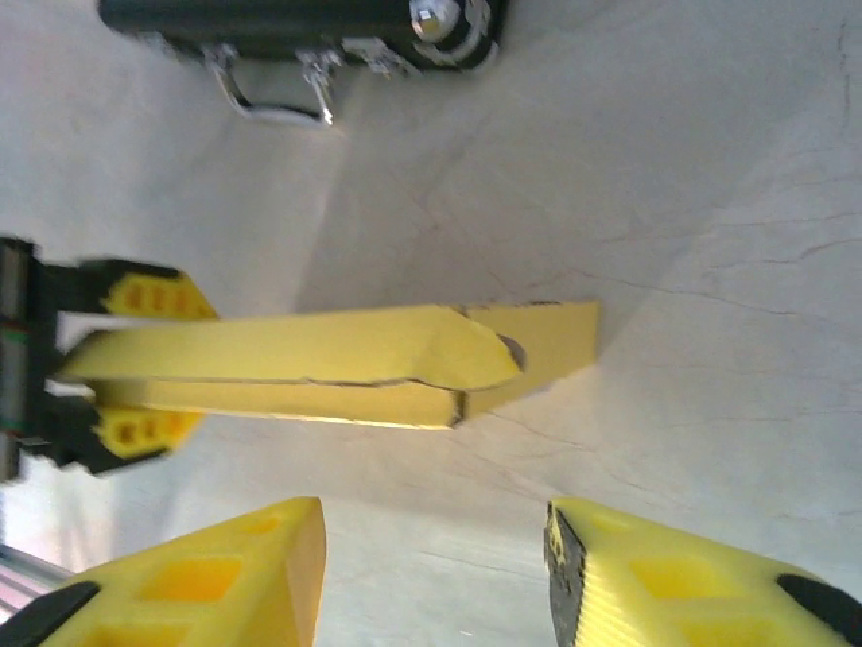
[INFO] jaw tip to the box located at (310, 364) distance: 0.072 meters
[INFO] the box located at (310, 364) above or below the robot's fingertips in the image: above
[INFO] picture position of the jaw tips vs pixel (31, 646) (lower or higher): higher
